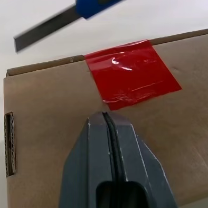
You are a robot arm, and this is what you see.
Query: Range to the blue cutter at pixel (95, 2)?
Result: 4.5 in
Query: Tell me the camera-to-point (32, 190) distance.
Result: 3.3 in
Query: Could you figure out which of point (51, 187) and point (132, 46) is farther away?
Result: point (132, 46)
